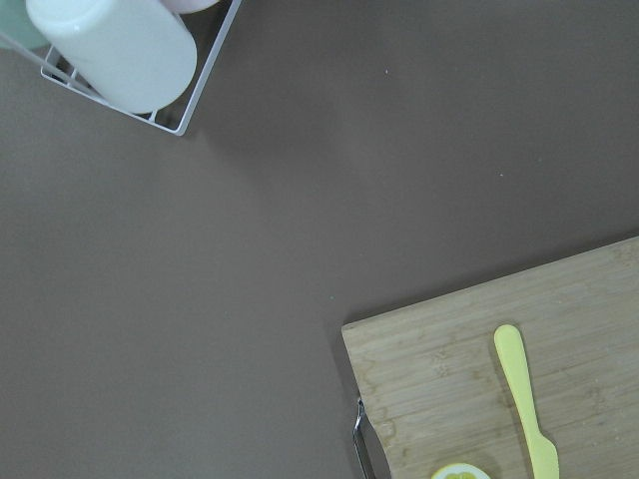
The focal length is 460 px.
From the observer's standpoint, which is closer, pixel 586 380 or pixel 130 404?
pixel 586 380

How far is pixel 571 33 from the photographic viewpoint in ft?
1.32

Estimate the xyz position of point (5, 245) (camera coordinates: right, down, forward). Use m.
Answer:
(-0.283, 0.003, 0.416)

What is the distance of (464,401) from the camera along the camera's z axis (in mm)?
390

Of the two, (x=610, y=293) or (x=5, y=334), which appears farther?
(x=5, y=334)

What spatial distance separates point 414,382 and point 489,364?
0.06m

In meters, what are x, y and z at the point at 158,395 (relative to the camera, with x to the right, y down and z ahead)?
(-0.144, 0.136, 0.412)

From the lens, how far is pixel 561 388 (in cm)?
38.8

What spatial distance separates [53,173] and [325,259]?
256mm

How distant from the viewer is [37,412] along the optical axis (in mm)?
415

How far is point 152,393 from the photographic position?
412mm

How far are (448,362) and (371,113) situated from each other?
0.22 m

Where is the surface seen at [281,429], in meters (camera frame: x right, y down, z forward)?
(-0.034, 0.165, 0.409)

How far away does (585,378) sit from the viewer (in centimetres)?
38.8

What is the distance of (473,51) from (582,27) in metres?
0.10

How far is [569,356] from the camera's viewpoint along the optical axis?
388mm

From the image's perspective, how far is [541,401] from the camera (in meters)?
0.39

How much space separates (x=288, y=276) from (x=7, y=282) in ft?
0.83

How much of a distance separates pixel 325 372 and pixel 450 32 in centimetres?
31.7

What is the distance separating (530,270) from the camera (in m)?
0.39
